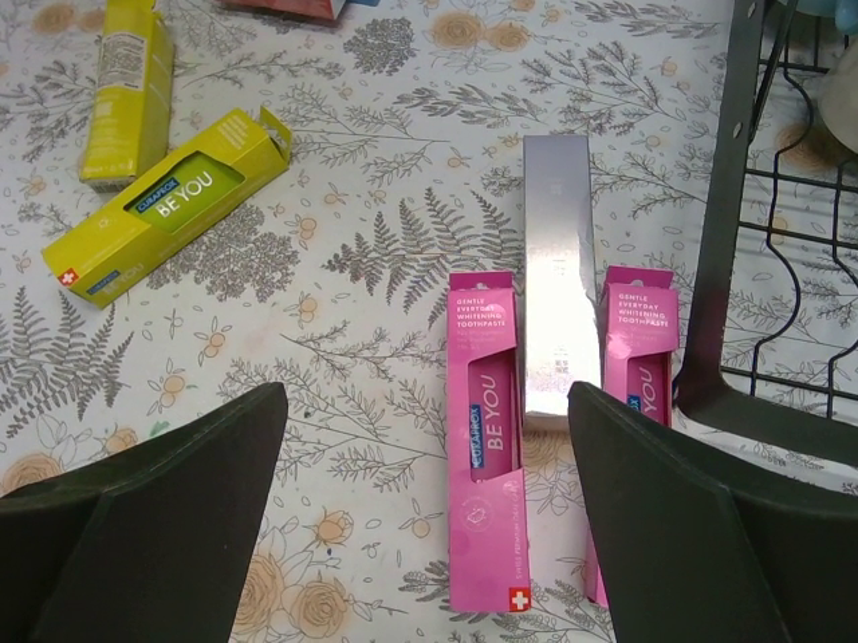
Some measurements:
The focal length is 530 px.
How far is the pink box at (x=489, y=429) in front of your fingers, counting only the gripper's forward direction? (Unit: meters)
About 0.050 meters
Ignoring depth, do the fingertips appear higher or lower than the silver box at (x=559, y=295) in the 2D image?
Lower
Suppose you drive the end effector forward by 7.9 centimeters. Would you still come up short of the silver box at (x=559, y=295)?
Yes
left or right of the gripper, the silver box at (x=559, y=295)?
Right
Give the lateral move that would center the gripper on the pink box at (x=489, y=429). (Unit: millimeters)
32 millimeters right
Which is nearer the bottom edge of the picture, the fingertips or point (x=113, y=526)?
Point (x=113, y=526)
